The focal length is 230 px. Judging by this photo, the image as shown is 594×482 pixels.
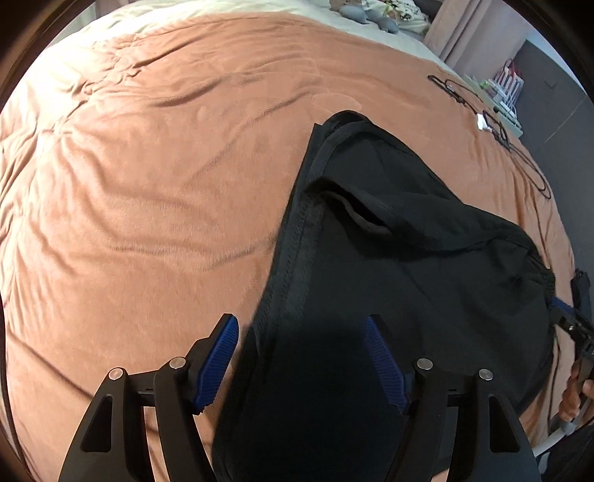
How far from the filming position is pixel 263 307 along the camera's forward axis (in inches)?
5.13

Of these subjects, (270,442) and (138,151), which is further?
(138,151)

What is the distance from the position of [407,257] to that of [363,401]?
4.15 inches

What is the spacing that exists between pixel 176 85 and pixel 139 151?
0.390 feet

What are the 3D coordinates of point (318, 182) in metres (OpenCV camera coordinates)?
(0.013, -0.050, 0.145)

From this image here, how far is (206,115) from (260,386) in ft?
0.739

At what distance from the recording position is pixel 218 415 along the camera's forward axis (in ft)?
0.341

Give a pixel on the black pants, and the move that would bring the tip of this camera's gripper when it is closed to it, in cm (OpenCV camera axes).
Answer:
[390, 296], offset (6.2, -0.9, 1.3)

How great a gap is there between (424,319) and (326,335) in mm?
75

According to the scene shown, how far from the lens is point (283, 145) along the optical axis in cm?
17.5

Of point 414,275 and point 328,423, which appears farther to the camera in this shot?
point 414,275

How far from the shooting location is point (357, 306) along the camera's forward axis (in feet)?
0.452

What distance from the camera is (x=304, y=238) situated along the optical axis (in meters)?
0.141

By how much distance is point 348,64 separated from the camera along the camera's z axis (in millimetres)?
260

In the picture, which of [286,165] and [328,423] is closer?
[328,423]

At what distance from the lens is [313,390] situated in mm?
117

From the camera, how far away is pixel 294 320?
0.127 metres

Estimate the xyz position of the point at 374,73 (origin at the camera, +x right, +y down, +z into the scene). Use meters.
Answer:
(0.124, -0.299, 0.266)
